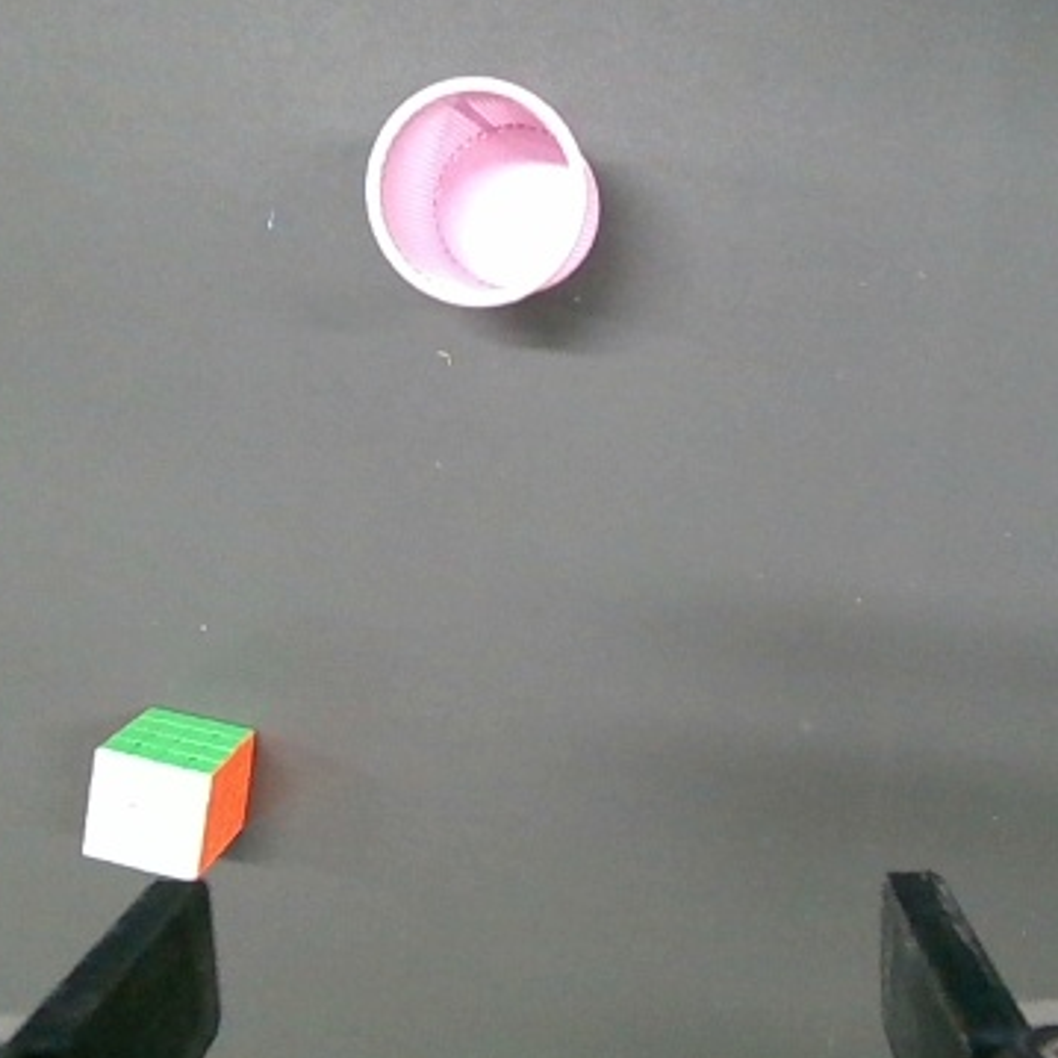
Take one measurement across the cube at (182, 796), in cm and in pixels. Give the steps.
Physical size ≈ 7.9 cm
Endpoints: (93, 778), (246, 809)
Size in the image = √((246 − 93)² + (809 − 778)²) = 156 px
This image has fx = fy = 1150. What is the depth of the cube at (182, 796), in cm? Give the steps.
Depth = focal length × physical size / size in the image = 1150 × 7.9 / 156 = 58.2 cm
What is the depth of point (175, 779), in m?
0.565
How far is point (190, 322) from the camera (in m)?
0.580
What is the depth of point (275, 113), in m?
0.557
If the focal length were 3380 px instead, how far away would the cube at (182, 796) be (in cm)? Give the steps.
Depth = focal length × physical size / size in the image = 3380 × 7.9 / 156 = 171.2 cm
